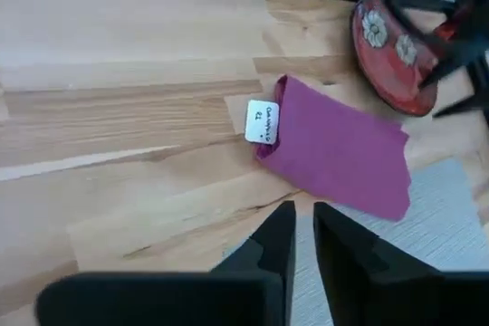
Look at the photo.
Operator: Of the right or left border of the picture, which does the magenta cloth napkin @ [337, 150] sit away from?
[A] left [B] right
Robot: A
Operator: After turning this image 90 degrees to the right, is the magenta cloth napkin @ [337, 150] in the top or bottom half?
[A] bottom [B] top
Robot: A
